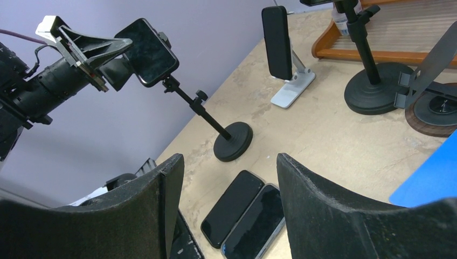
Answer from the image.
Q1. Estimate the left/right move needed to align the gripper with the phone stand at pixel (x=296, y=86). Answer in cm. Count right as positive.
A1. 15.1

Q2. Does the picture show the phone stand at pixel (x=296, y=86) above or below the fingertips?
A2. above

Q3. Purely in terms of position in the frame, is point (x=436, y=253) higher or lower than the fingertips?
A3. lower

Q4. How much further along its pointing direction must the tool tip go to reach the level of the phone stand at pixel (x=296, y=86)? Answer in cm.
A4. 35.0

